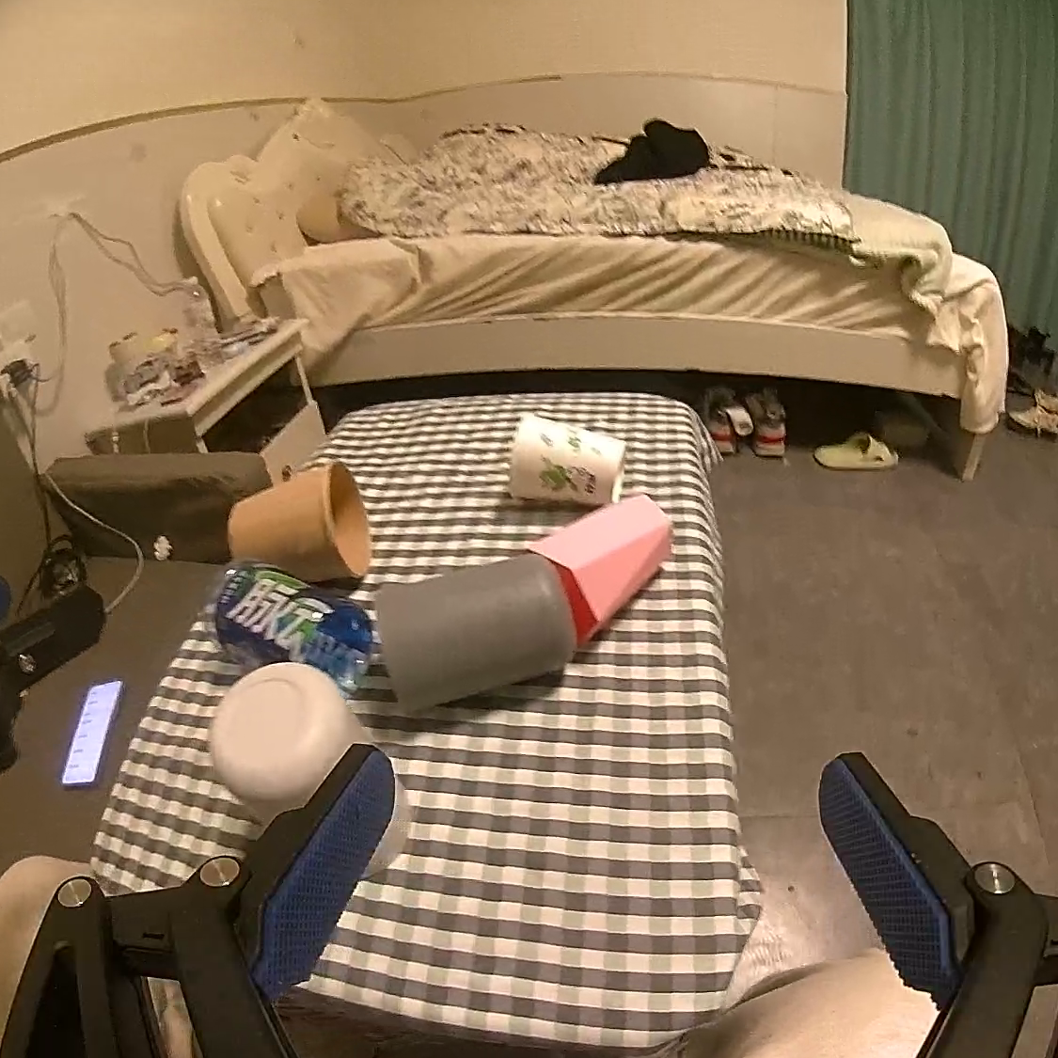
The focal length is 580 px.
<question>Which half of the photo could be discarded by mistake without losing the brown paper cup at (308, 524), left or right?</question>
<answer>Right.</answer>
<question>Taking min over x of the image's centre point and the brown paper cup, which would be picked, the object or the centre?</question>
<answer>The object.</answer>
